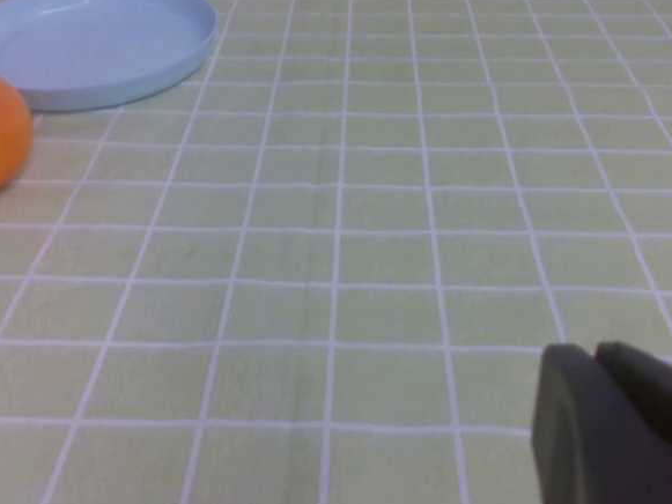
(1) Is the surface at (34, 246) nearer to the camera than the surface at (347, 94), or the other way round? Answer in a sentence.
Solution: Of the two, the surface at (347, 94) and the surface at (34, 246), the one nearest the camera is the surface at (34, 246).
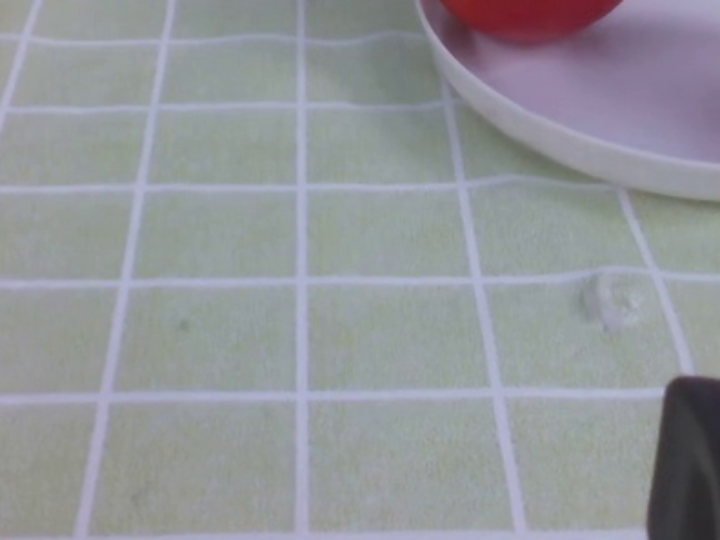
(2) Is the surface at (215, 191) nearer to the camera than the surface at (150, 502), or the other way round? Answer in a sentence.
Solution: Of the two, the surface at (150, 502) and the surface at (215, 191), the one nearest the camera is the surface at (150, 502).
